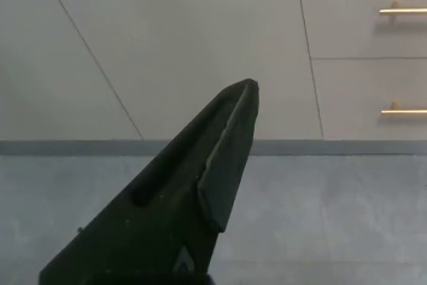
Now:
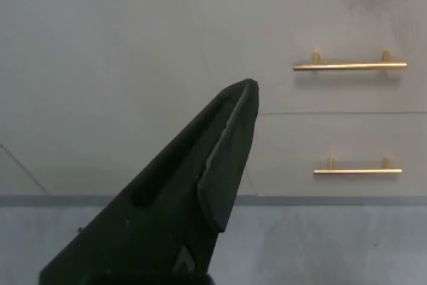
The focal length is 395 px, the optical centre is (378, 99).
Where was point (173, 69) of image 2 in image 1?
[273, 16]
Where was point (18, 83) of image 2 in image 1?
[138, 30]
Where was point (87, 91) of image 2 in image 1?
[195, 37]
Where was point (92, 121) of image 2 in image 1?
[191, 67]
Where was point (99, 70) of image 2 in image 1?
[210, 17]
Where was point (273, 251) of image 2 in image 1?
[336, 191]
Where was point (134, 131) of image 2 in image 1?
[226, 76]
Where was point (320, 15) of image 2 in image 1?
out of view
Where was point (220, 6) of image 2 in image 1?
out of view
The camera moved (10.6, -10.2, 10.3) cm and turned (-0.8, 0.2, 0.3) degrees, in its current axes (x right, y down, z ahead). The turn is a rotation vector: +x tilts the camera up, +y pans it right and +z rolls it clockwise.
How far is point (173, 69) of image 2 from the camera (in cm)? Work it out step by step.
Match in image 1: (273, 16)
Lens distortion: small
Corrected for the turn = (273, 16) rotated by (0.8, -0.2, -0.3) degrees = (271, 11)
Disparity in x = 271 - 173 = 98 px
Pixels from centre = 271 - 378 = -107 px
Depth = (focal length * move right - pixels from centre * move ahead) / disparity = (395 * 10.6 - (-107) * 10.3) / 98 = (4187 - (-1102.1)) / 98 = 5289.1 / 98 = 54.0 cm
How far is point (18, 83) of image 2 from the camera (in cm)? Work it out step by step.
Match in image 1: (138, 30)
Lens distortion: small
Corrected for the turn = (138, 30) rotated by (0.8, -0.2, -0.3) degrees = (135, 25)
Disparity in x = 135 - 18 = 117 px
Pixels from centre = 135 - 378 = -243 px
Depth = (focal length * move right - pixels from centre * move ahead) / disparity = (395 * 10.6 - (-243) * 10.3) / 117 = (4187 - (-2502.9)) / 117 = 6689.9 / 117 = 57.2 cm
